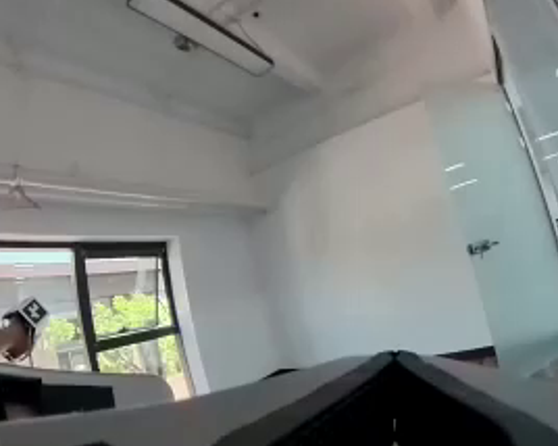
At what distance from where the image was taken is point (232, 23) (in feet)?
7.929

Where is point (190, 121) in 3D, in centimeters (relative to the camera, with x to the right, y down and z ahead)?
(-104.3, -111.7, 363.2)

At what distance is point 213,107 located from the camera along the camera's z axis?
3.734 metres

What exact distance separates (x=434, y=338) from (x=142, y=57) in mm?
3729

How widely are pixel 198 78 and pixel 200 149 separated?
2.595 feet

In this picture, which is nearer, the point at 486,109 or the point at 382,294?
the point at 486,109

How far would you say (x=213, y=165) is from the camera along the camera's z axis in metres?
3.741

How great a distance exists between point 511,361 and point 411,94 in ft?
8.484

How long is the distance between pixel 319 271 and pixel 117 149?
231.9 cm

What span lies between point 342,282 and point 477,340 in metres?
1.464

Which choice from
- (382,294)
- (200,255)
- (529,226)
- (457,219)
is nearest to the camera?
(529,226)

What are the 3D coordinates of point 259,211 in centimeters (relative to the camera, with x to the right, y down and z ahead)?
(-24.3, -13.8, 397.3)

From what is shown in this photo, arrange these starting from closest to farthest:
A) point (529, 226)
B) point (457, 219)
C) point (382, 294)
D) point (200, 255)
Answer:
point (529, 226)
point (457, 219)
point (382, 294)
point (200, 255)

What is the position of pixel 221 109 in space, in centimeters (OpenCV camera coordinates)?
(-73.3, -133.7, 379.8)

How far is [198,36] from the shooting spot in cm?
205.0

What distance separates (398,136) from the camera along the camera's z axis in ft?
9.151

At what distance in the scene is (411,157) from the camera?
270.8cm

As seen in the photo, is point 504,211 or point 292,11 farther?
point 292,11

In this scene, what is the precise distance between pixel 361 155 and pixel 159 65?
2.162 meters

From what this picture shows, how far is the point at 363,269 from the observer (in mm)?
3068

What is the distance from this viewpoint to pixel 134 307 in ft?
10.831

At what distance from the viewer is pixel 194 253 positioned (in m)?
3.473

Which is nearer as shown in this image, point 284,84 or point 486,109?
point 486,109
